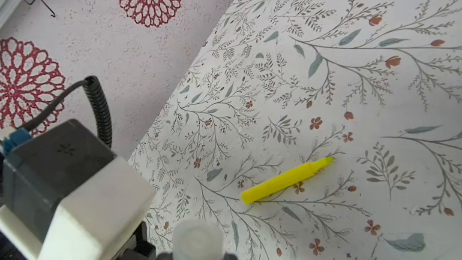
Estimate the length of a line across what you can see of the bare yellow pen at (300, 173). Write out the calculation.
Actual size ≈ 11.8 cm
Endpoints: (242, 199), (333, 159)
Apparent size = √((333 − 242)² + (199 − 159)²) = 99 px
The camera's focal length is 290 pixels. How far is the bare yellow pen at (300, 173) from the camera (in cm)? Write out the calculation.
Depth = focal length × actual size / apparent size = 290 × 11.8 / 99 = 34.6 cm
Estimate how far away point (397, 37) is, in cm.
34.1
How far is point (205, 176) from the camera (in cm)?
45.8
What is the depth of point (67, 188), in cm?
9.1
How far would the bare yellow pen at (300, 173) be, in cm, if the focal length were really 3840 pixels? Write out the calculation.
Depth = focal length × actual size / apparent size = 3840 × 11.8 / 99 = 457.7 cm
